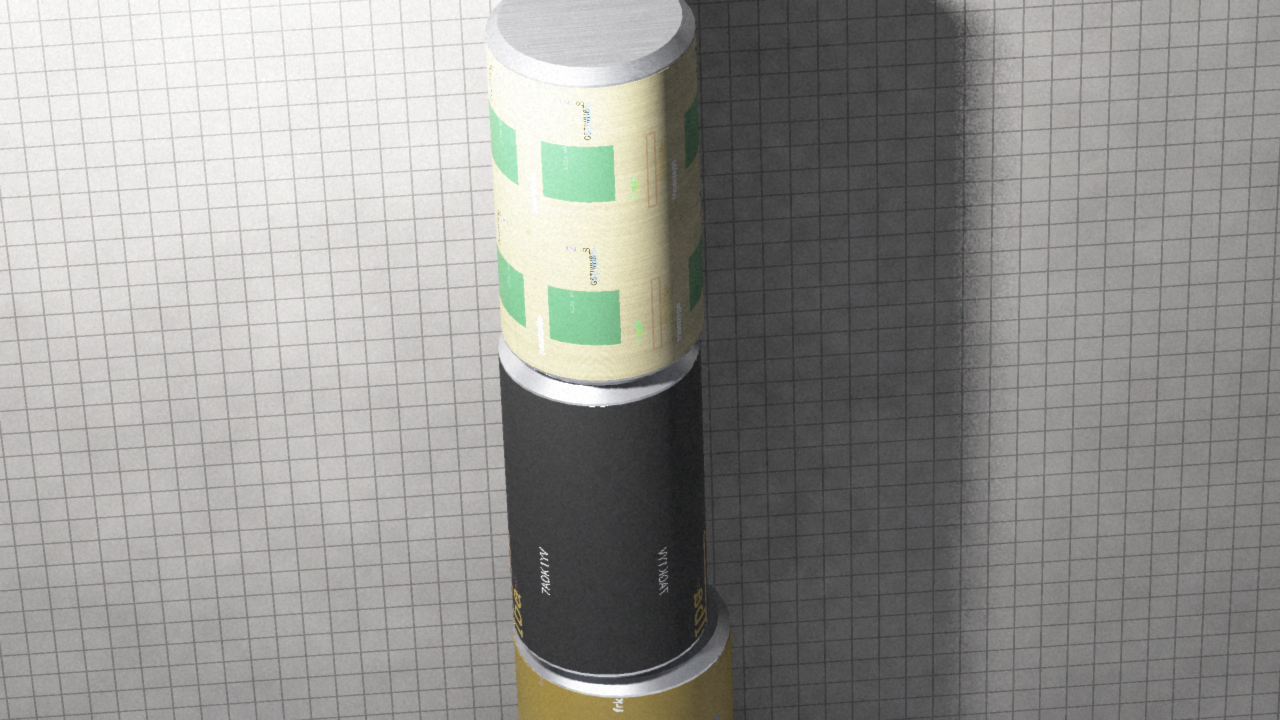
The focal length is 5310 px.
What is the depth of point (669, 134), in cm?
165.9
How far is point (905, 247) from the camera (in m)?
1.809
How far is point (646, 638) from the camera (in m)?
1.769
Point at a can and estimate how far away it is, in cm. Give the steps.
Position in the image: (596, 185)
Edge pixels: (494, 194), (699, 188)
Size in the image = √((699 − 494)² + (194 − 188)²) = 205 px
True size ≈ 6.5 cm
Depth = focal length × true size / size in the image = 5310 × 6.5 / 205 = 168.4 cm
